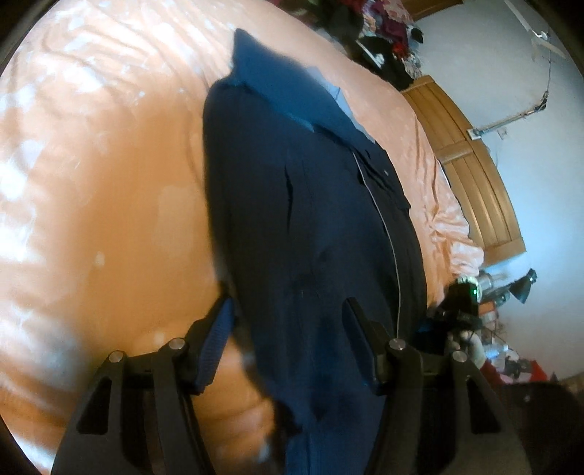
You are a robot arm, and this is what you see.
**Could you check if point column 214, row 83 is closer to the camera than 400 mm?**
yes

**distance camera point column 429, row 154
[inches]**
36.5

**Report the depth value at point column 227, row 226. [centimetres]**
12.9

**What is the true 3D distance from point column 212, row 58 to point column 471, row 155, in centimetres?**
152.3

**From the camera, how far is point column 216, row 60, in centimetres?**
18.2

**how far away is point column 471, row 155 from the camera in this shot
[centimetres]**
100.3

